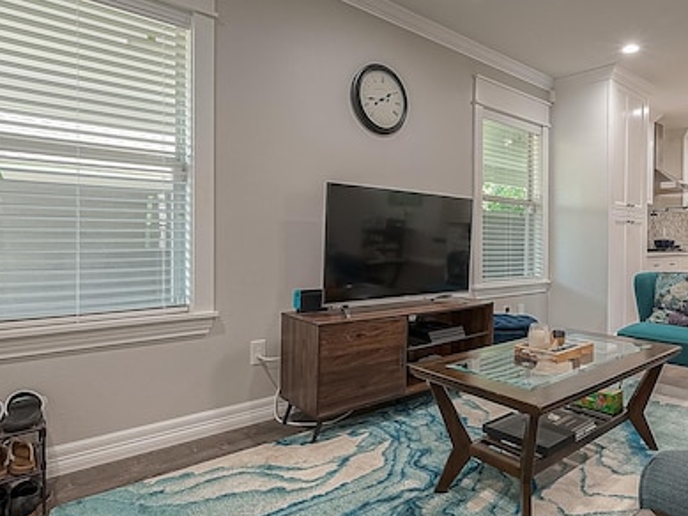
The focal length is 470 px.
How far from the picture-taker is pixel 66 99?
7.56 feet

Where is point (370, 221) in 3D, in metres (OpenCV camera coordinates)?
(0.18, -0.22, 2.80)

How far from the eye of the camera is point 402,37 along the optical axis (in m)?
3.29

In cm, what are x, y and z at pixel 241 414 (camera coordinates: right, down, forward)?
(-52, 85, 270)

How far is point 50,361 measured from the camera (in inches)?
89.6

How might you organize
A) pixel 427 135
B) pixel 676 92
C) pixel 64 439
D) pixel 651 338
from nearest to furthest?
pixel 64 439, pixel 651 338, pixel 427 135, pixel 676 92

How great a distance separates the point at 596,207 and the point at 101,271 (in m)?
3.74

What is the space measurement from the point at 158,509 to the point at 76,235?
1.22 metres

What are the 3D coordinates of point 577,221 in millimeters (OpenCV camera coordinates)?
(2202, -343, 4058)

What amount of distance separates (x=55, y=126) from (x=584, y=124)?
12.8 ft

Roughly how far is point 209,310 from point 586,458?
200 centimetres

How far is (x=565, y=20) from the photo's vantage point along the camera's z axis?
309 cm

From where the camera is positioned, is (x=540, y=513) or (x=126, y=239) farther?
(x=126, y=239)

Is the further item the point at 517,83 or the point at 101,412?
the point at 517,83

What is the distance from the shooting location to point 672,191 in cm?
504

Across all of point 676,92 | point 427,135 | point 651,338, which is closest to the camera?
point 651,338

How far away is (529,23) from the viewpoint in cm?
321

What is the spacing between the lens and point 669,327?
2.82 metres

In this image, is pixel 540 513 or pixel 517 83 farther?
pixel 517 83

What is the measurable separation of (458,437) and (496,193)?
2.64 meters

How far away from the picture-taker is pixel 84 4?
2341mm

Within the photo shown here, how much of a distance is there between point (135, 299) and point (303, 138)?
4.08 feet

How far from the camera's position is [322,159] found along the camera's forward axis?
2934 mm
